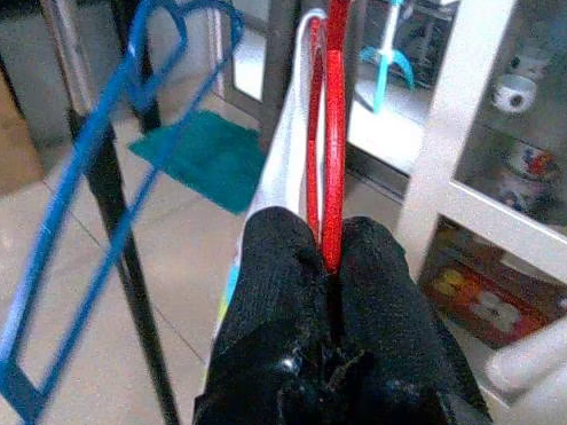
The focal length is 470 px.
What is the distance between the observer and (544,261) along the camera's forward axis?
2.153ft

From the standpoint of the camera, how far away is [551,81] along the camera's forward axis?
57.5cm

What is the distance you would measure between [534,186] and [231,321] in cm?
69.2

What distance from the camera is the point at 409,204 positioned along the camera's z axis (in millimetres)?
754

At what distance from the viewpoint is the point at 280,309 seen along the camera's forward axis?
0.219 feet

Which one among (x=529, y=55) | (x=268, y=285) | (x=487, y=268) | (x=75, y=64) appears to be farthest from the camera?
(x=487, y=268)

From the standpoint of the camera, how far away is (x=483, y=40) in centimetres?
54.1

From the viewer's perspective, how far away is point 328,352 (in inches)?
2.60

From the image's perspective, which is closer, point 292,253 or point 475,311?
point 292,253

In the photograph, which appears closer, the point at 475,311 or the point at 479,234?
the point at 479,234

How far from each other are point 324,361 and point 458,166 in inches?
26.39

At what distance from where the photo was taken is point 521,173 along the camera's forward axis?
659 millimetres

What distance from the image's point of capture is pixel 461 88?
593mm

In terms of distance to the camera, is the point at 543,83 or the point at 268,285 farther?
the point at 543,83

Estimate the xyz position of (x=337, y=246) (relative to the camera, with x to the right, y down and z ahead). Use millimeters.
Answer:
(10, 6, 84)

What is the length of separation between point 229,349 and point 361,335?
1.9 cm

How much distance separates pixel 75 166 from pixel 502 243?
25.86 inches

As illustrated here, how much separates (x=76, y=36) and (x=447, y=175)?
548 millimetres

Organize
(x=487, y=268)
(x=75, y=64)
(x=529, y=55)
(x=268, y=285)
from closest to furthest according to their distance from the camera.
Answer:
(x=268, y=285)
(x=75, y=64)
(x=529, y=55)
(x=487, y=268)

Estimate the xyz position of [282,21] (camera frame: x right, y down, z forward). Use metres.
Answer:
(-0.003, -0.434, 1.030)

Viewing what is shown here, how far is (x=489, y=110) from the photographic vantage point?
2.057 feet

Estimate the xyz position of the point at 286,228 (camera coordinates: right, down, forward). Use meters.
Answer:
(0.001, 0.003, 0.083)

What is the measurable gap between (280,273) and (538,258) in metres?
0.693
